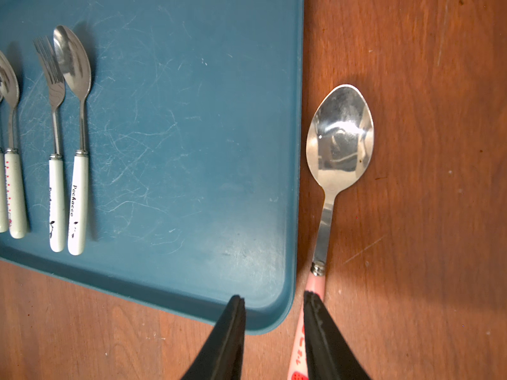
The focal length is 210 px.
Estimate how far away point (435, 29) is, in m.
0.10
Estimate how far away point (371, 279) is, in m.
0.12
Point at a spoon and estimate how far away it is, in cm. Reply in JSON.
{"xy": [340, 133], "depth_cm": 10.7}
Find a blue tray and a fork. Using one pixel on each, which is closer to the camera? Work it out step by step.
Blue tray: pixel (194, 99), depth ≈ 14.7 cm
Fork: pixel (44, 49), depth ≈ 19.5 cm
Depths: 14.7 < 19.5
Answer: blue tray
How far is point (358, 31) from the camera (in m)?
0.11
